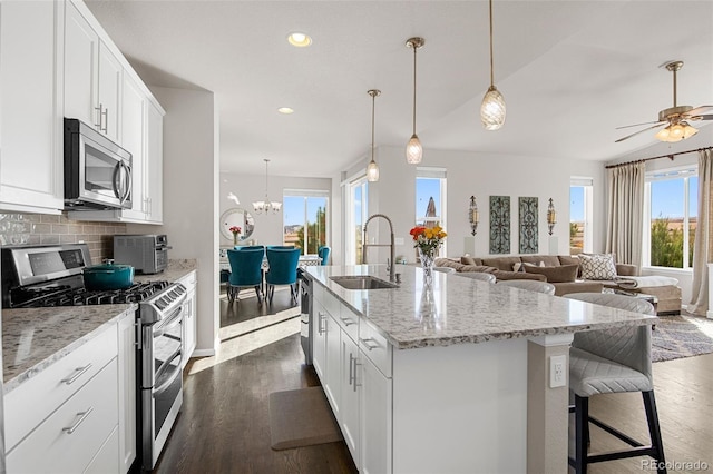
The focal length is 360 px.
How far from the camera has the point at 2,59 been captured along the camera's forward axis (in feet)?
4.25

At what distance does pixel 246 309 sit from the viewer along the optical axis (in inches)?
228

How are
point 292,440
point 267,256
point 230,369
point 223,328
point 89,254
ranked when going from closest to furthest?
point 292,440 → point 89,254 → point 230,369 → point 223,328 → point 267,256

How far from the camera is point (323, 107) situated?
415 centimetres

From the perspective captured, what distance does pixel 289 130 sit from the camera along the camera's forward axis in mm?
5059

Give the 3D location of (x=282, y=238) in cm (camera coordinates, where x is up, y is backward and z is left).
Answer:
(-4, -893, 182)

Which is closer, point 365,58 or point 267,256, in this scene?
point 365,58

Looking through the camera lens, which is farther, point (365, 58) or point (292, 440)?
point (365, 58)

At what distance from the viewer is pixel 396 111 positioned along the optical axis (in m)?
4.30

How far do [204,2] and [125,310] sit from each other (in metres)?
1.94

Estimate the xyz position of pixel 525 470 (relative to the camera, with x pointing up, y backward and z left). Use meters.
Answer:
(-0.98, -1.53, -0.71)

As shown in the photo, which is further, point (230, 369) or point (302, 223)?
point (302, 223)

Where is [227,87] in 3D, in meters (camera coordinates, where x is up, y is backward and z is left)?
(1.46, -3.55, 1.25)

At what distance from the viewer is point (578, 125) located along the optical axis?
5695 mm

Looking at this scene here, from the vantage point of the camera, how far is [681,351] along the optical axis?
390 centimetres

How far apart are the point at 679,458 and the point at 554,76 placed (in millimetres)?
3873

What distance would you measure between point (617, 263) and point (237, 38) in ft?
24.8

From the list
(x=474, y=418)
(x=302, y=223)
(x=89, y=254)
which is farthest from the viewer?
(x=302, y=223)

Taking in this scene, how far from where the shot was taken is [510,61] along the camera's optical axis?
3.06 metres

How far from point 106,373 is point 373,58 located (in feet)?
9.18

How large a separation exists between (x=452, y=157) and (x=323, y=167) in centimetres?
272

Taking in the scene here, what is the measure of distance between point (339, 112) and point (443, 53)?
5.49 ft

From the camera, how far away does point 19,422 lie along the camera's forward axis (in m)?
0.96
